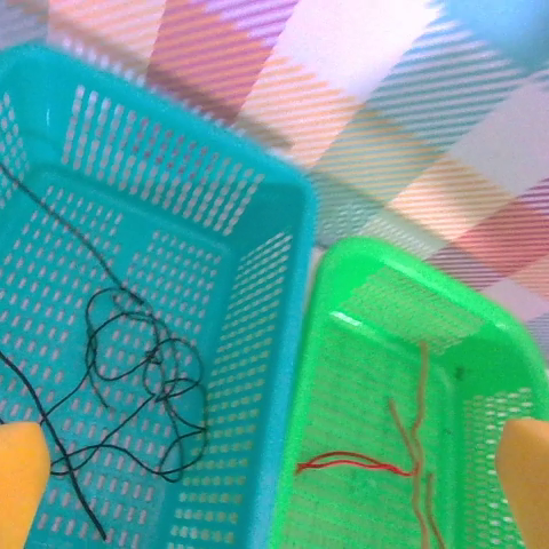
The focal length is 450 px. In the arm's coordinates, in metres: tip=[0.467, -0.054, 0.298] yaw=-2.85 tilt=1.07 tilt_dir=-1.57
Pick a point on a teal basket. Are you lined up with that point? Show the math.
Teal basket: at (199, 217)
Where the gripper would land if lowered vertically: (85, 516)
Error right in the picture ≈ 0.052 m
Error up in the picture ≈ 0.253 m
Picture right, in the arm's axes = (cos(yaw), sin(yaw)) = (cos(-2.85), sin(-2.85)) = (-0.958, -0.287)
Picture up, in the arm's axes = (-sin(yaw), cos(yaw)) = (0.287, -0.958)
Move = error right × picture right + error up × picture up = 0.052 × (-0.958, -0.287) + 0.253 × (0.287, -0.958) = (0.023, -0.257) m
Goal = tip + move = (0.467, -0.054) + (0.023, -0.257) = (0.490, -0.311) m
Distance to move = √(0.023² + (-0.257)²) = 0.258 m
Lined up (within 0.02 m)? 0.258 ≥ 0.02, so no
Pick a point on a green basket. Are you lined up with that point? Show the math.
Green basket: at (380, 302)
Where the gripper would land if lowered vertically: (85, 516)
Error right in the picture ≈ 0.236 m
Error up in the picture ≈ 0.191 m
Picture right, in the arm's axes = (cos(yaw), sin(yaw)) = (cos(-2.85), sin(-2.85)) = (-0.958, -0.287)
Picture up, in the arm's axes = (-sin(yaw), cos(yaw)) = (0.287, -0.958)
Move = error right × picture right + error up × picture up = 0.236 × (-0.958, -0.287) + 0.191 × (0.287, -0.958) = (-0.171, -0.251) m
Goal = tip + move = (0.467, -0.054) + (-0.171, -0.251) = (0.296, -0.305) m
Distance to move = √((-0.171)² + (-0.251)²) = 0.304 m
Lined up (within 0.02 m)? 0.304 ≥ 0.02, so no
